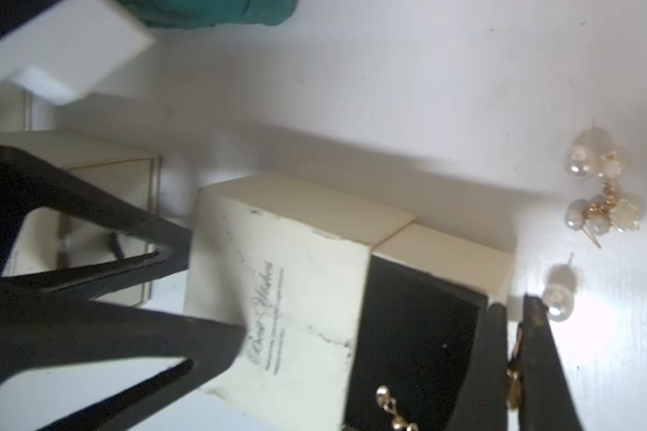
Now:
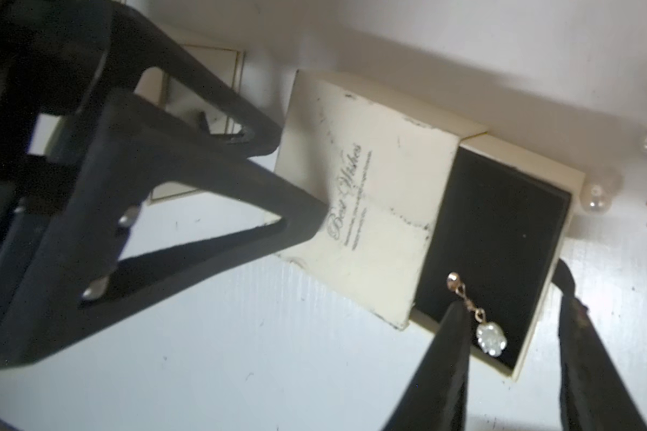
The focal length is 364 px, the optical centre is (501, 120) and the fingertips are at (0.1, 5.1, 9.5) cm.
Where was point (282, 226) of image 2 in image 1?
[189, 367]
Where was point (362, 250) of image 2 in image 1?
[285, 373]
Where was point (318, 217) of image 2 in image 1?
[234, 344]
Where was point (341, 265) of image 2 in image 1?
[264, 392]
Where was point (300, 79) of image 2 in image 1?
[203, 197]
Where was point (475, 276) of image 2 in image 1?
[405, 388]
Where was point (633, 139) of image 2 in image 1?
[558, 214]
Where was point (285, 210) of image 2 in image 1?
[188, 351]
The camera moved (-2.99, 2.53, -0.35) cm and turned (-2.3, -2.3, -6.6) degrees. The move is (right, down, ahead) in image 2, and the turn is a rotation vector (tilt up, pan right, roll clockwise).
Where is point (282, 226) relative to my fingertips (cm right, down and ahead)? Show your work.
In image 1: (189, 367)
Lens distortion: small
With the camera's turn undone = (189, 367) rotated by (2.3, 2.3, 6.6) degrees = (197, 304)
Disparity in x = 197 - 282 = -85 px
Pixels from centre = 197 - 501 = -304 px
Depth = (focal length * move right - pixels from centre * move ahead) / disparity = (364 * (-2.99) - (-304) * (-0.35)) / (-85) = (-1088.36 - 106.4) / (-85) = -1194.76 / (-85) = 14.1 cm
Right of the camera ~ -8.5 cm
Down from the camera ~ 3.8 cm
Offset = (right, down, depth) - fingertips = (-8.5, 3.8, 14.1) - (0.1, 5.1, 9.5) = (-8.6, -1.3, 4.6) cm
Between the fingers? no
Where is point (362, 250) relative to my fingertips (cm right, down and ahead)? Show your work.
In image 1: (285, 373)
Lens distortion: small
With the camera's turn undone = (285, 373) rotated by (2.3, 2.3, 6.6) degrees = (284, 322)
Disparity in x = 284 - 362 = -78 px
Pixels from centre = 284 - 501 = -217 px
Depth = (focal length * move right - pixels from centre * move ahead) / disparity = (364 * (-2.99) - (-217) * (-0.35)) / (-78) = (-1088.36 - 75.95) / (-78) = -1164.31 / (-78) = 14.9 cm
Right of the camera ~ -5.7 cm
Down from the camera ~ 5.0 cm
Offset = (right, down, depth) - fingertips = (-5.7, 5.0, 14.9) - (0.1, 5.1, 9.5) = (-5.8, -0.1, 5.4) cm
Between the fingers? no
